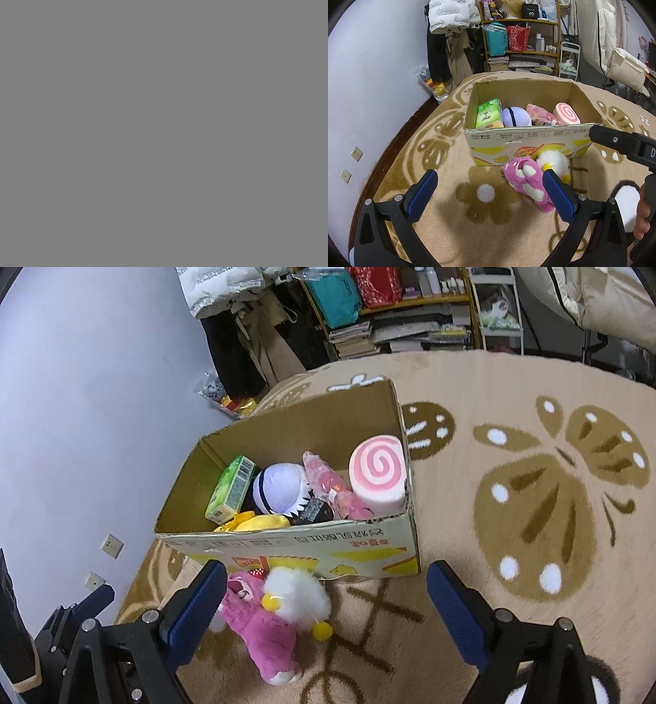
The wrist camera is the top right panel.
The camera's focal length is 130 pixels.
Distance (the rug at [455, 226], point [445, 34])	45.8 inches
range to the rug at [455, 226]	6.6 inches
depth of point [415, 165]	10.7 inches
